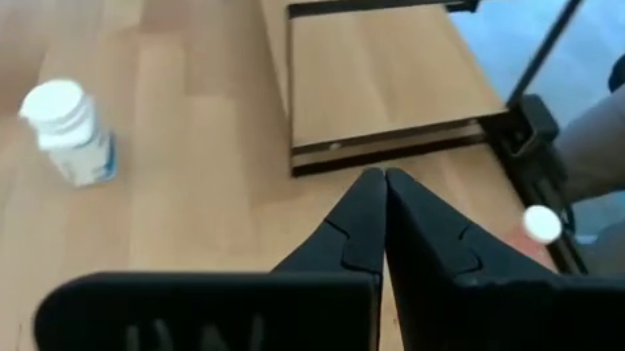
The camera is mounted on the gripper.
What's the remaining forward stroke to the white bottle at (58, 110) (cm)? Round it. around 19 centimetres
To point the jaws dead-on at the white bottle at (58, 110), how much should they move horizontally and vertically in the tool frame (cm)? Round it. left: 21 centimetres, then down: 4 centimetres
